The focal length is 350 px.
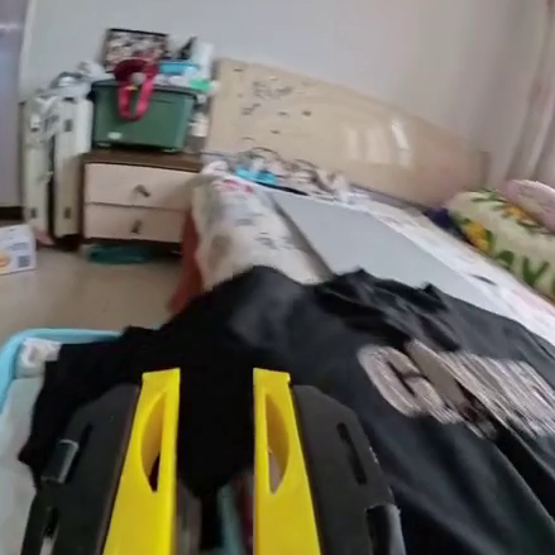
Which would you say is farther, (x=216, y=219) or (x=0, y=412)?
(x=216, y=219)

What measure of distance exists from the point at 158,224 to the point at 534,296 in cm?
194.9

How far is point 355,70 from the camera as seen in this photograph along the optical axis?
2552 mm

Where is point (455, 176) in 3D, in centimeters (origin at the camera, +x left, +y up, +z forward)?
(-160.1, 96.5, 302.5)

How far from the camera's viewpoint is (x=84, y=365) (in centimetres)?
62.4

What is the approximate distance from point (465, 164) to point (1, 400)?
359.7cm

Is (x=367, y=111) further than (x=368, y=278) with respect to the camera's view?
Yes

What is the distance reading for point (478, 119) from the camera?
289.4cm

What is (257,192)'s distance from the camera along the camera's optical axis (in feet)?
5.36

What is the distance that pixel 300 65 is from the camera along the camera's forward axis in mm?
2451

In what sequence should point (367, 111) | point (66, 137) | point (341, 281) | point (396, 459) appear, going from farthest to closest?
point (367, 111)
point (66, 137)
point (341, 281)
point (396, 459)

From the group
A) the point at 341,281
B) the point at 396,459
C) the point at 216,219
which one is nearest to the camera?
the point at 396,459

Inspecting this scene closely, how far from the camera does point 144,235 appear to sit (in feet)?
6.43

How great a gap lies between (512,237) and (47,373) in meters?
2.30

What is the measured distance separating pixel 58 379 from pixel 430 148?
3182mm

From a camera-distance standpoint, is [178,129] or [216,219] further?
[178,129]

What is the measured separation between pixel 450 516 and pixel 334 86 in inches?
112.27

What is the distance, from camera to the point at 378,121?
2721 millimetres

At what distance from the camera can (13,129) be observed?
6.524ft

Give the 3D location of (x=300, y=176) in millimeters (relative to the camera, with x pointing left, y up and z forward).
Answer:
(-141, 600, 2106)

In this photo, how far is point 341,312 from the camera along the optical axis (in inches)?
23.28

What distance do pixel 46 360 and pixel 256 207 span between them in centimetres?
88.7

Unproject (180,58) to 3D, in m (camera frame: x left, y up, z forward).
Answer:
(0.564, 1.466, 2.096)
